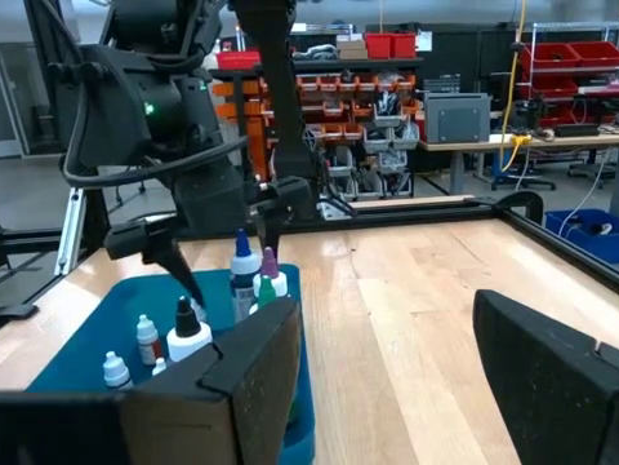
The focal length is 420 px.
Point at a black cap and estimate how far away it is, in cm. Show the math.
Pixel: (187, 327)
Edge pixels: (187, 299), (187, 336)
Size in pixels = 336 - 299 = 37 px
Real size ≈ 2.4 cm
Distance from the camera = focal length × real size / size in pixels = 420 × 2.4 / 37 = 27.2 cm
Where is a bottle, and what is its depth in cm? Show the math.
Pixel: (150, 348)
Edge pixels: (143, 315), (154, 364)
Size in pixels = √((154 - 143)² + (364 - 315)²) = 50 px
Real size ≈ 4.9 cm
Distance from the camera = focal length × real size / size in pixels = 420 × 4.9 / 50 = 41.2 cm
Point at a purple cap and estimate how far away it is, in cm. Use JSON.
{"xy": [271, 264], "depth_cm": 33.9}
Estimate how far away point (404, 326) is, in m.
0.450
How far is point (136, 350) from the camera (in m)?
0.415
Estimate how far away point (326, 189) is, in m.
0.808
